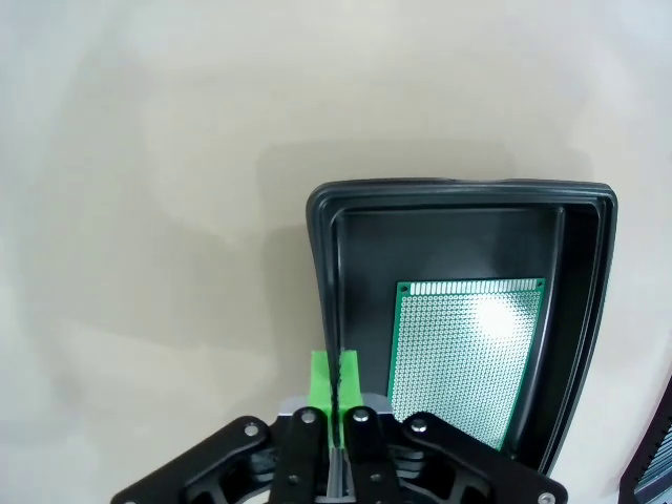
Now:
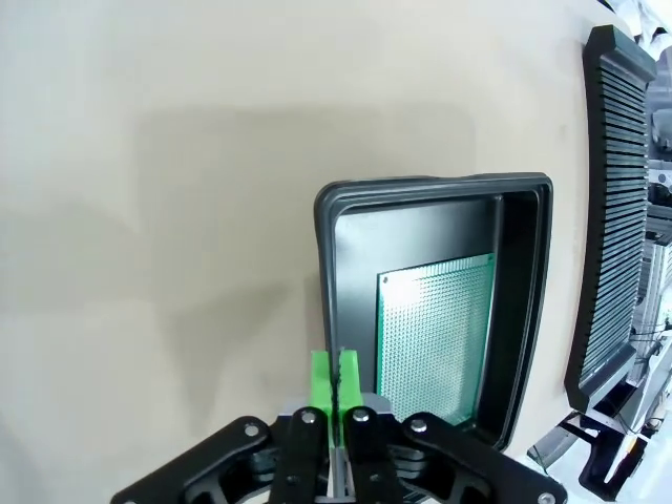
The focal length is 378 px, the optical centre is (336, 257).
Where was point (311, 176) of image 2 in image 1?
[242, 161]
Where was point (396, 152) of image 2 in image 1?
[390, 135]
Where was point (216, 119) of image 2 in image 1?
[125, 83]
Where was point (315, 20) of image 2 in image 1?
out of view
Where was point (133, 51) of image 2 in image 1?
[57, 15]
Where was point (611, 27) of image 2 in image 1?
out of view
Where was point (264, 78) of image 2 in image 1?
[188, 28]
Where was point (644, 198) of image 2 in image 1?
out of view
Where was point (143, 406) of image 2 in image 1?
[53, 393]
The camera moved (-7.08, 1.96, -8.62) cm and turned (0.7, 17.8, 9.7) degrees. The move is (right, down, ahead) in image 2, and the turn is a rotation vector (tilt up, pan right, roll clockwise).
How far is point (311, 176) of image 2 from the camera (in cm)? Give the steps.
Same point in image 1: (242, 161)
Lens distortion: small
Without the rotation = (242, 161) rotated by (-0.7, -17.8, -9.7) degrees = (85, 183)
Parallax in x = 85 - 311 = -226 px
Pixels from centre = 85 - 336 = -251 px
Depth = (focal length · move right - pixels from centre · move ahead) / parallax = (378 · (-7.08) - (-251) · (-8.62)) / (-226) = (-2676.24 - 2163.62) / (-226) = -4839.86 / (-226) = 21.4 cm
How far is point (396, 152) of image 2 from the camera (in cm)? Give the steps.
Same point in image 1: (390, 135)
Lens distortion: small
Without the rotation = (390, 135) rotated by (-0.7, -17.8, -9.7) degrees = (251, 141)
Parallax in x = 251 - 396 = -145 px
Pixels from centre = 251 - 336 = -85 px
Depth = (focal length · move right - pixels from centre · move ahead) / parallax = (378 · (-7.08) - (-85) · (-8.62)) / (-145) = (-2676.24 - 732.7) / (-145) = -3408.94 / (-145) = 23.5 cm
